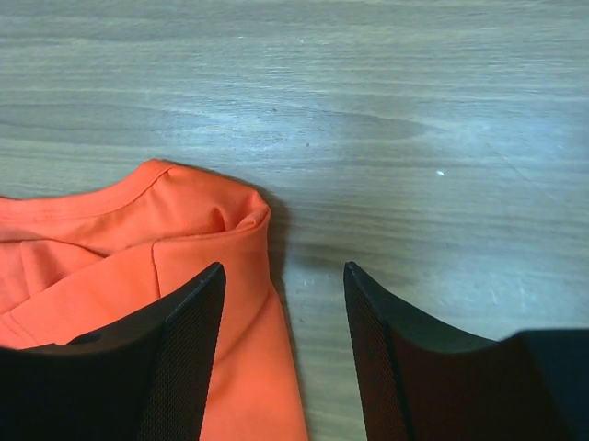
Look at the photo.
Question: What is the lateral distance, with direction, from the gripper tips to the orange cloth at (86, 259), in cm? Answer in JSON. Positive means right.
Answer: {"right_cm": -12.1}

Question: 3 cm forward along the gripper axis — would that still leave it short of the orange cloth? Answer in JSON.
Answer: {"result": true}

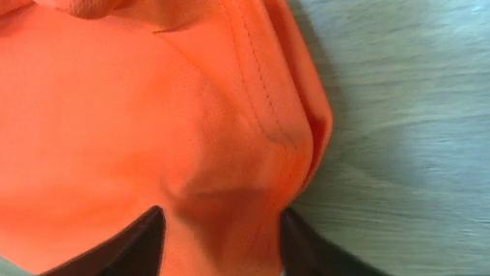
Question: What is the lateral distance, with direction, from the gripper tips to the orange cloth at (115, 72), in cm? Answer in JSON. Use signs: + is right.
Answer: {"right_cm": -4.4}

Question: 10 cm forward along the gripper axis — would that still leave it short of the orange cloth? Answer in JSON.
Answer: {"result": false}

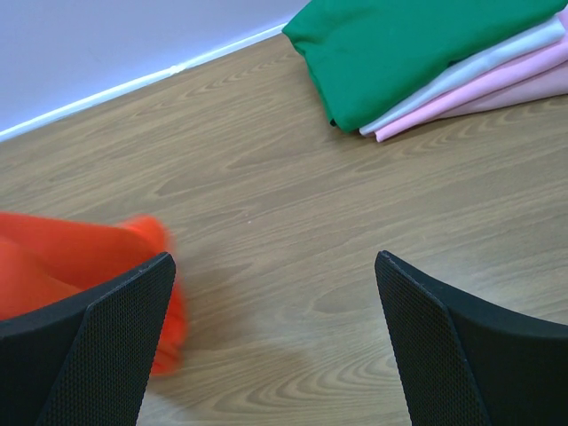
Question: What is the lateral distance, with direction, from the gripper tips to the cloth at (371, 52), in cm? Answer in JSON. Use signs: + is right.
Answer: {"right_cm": 10.3}

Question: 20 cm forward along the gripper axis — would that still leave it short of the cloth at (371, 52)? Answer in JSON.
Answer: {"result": true}

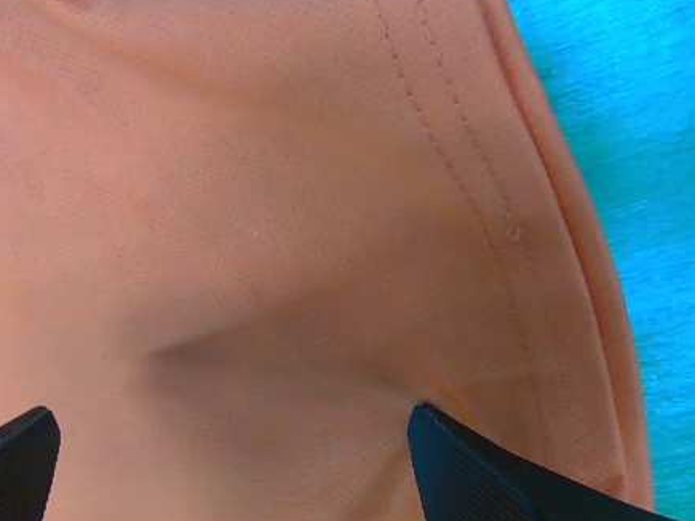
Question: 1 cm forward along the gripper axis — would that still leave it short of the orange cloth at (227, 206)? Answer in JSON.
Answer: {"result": true}

